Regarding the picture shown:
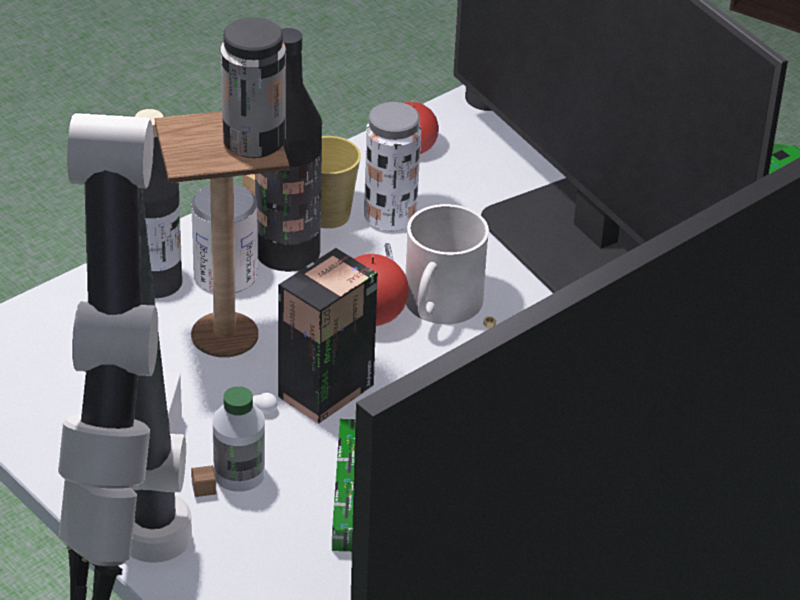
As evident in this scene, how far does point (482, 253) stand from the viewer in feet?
8.351

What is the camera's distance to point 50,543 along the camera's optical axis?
10.867 ft

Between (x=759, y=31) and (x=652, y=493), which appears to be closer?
(x=652, y=493)

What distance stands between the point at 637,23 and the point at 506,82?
0.311 meters

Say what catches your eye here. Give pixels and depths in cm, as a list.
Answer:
- jar (392,166): 264.3 cm
- monitor (618,118): 254.0 cm

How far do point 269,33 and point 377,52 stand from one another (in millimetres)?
2051

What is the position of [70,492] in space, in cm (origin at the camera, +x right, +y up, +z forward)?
(-27.1, -15.8, 187.0)

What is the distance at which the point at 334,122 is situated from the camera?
4.150m

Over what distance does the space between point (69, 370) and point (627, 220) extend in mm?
651

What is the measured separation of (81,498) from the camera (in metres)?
1.850

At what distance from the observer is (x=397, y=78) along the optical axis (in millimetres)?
4266

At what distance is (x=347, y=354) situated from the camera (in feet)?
7.959

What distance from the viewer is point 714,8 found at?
91.48 inches

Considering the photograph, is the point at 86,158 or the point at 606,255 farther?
the point at 606,255

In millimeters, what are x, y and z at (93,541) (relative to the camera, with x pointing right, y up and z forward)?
(-246, -194, 1831)

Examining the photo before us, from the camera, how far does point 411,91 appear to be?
13.894 ft

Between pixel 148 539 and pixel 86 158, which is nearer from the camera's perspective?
pixel 86 158

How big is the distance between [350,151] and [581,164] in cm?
27.6
